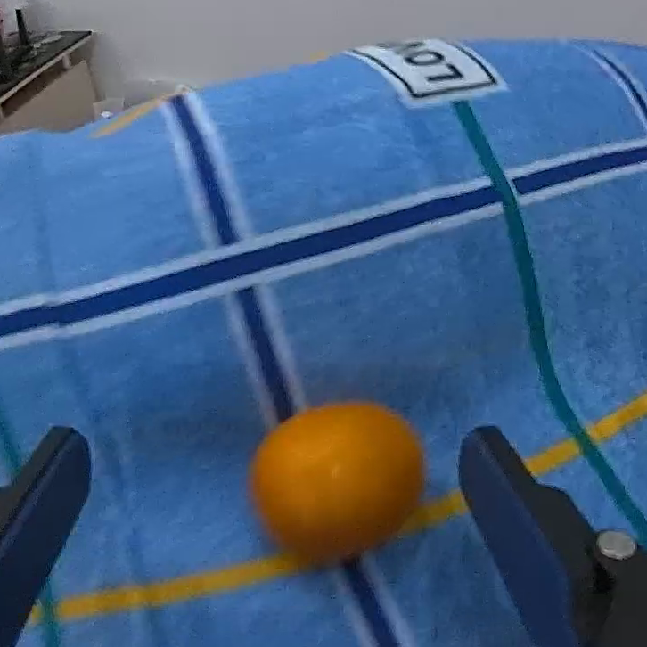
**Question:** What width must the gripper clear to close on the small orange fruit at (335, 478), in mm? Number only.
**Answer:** 39

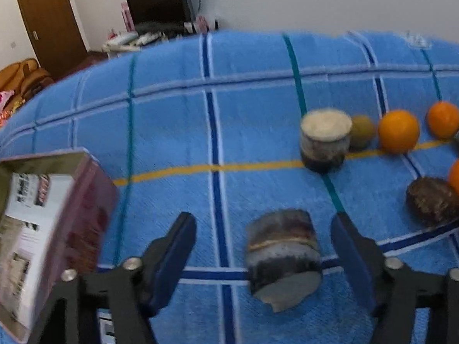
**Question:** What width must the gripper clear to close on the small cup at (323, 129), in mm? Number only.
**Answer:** 34

